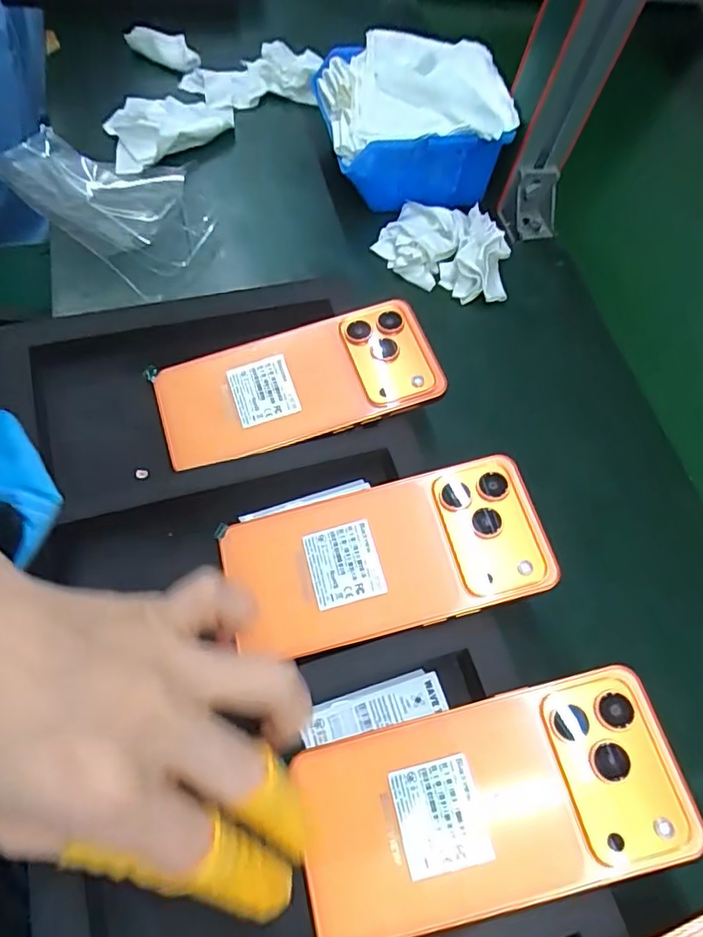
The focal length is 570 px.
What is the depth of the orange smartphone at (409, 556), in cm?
29.2
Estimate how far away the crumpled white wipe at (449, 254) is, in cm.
44.0
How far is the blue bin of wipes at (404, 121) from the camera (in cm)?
45.8
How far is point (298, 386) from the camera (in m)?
0.329
